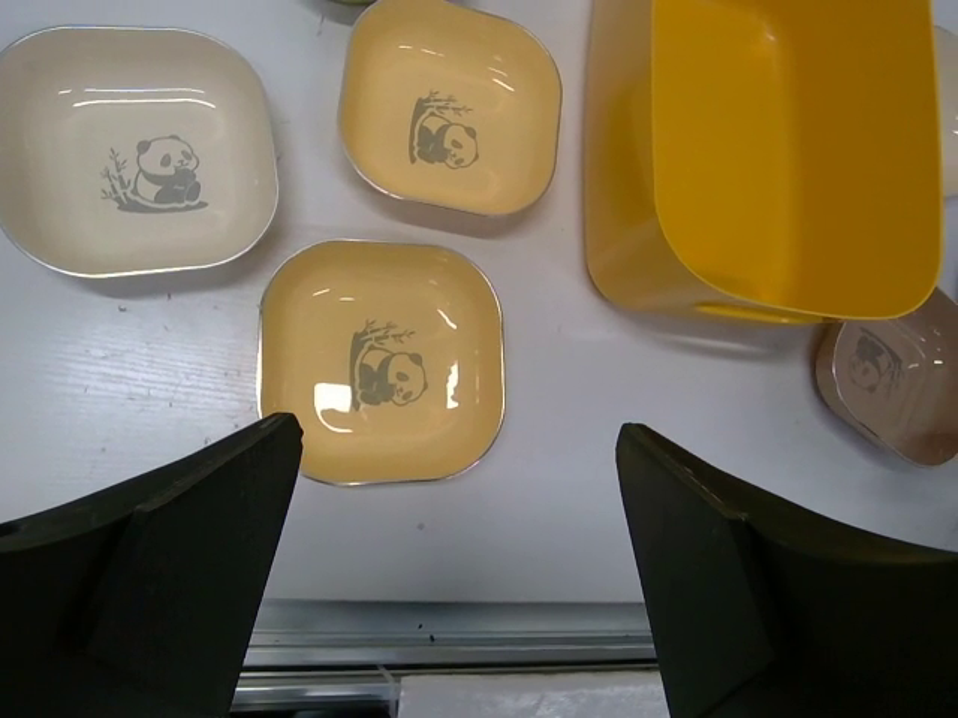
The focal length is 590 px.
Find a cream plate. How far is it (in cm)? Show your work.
Pixel: (138, 157)
Opposite edges: (139, 29), (139, 272)
Size in pixels = 272 - 29 = 243 px
Real size: about 14.0 cm
Depth = focal length * real size / size in pixels = 590 * 14.0 / 243 = 34.0 cm
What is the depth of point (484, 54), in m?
0.407
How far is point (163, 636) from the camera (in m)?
0.088
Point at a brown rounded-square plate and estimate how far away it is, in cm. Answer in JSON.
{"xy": [886, 374], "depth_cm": 48.6}
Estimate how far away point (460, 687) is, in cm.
35.9
